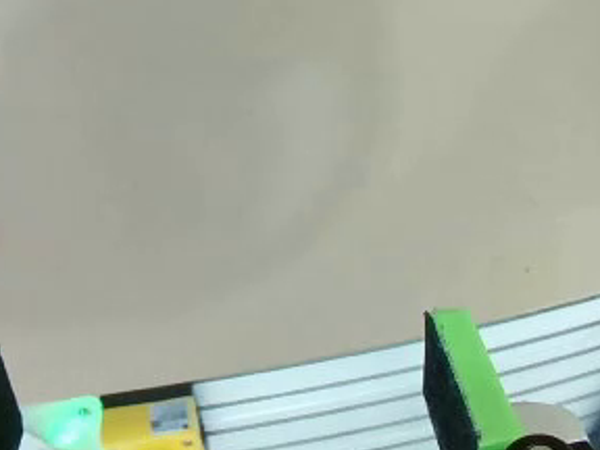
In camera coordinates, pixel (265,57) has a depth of 12.7 inches.
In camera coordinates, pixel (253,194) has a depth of 14.1 inches.
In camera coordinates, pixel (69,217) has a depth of 13.7 inches.
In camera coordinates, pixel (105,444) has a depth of 21.5 inches.
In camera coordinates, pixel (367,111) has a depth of 13.6 inches.
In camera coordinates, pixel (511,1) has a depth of 12.9 inches.
